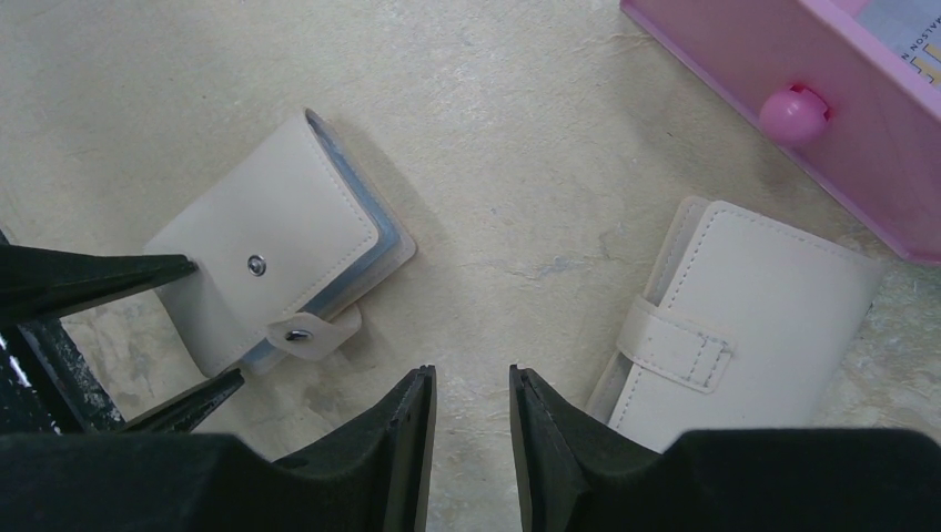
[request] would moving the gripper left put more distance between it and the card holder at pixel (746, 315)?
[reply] Yes.
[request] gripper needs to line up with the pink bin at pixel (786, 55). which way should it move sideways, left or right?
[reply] Right.
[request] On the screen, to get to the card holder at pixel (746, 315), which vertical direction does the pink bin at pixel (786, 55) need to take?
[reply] Down.
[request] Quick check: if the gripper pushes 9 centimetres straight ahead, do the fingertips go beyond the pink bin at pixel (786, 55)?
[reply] Yes.
